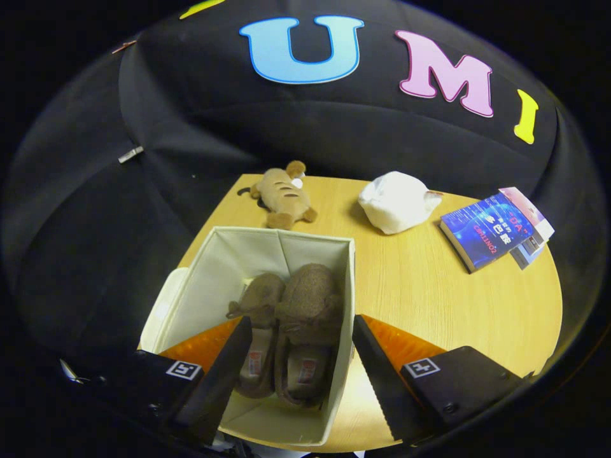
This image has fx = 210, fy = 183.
Q1. Guess how far the table seen at [453, 299] is from the lens. A rough figure will do. Write numbers in words.
A1. thirty-two centimetres

Q2. The point at [337, 203] and the point at [177, 315]: which one is nearer to the camera?
A2. the point at [177, 315]

Q3. Is the point at [352, 233] or the point at [139, 175] the nearer one?
A3. the point at [352, 233]

Q4. Tell me whether the point at [312, 231] is closer to the camera than the point at [319, 145].
A4. yes

Q5. Depth reading at the point at [368, 202]? A rough figure will do. Write numbers in words.
A5. forty-one centimetres

Q6. how far away is the point at [337, 203] from the point at [312, 231]
A rough figure will do. Write numbers in words.
A6. thirteen centimetres

